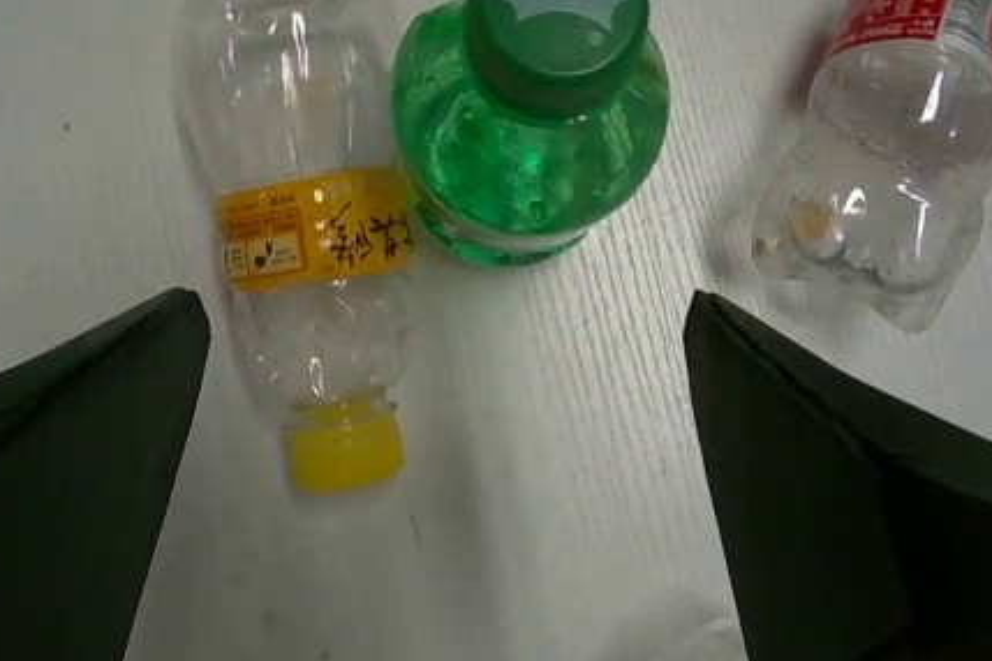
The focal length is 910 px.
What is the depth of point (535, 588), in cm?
28.3
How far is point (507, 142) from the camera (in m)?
0.175
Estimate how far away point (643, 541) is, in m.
0.286
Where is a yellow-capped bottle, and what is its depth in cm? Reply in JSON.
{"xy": [283, 52], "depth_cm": 26.6}
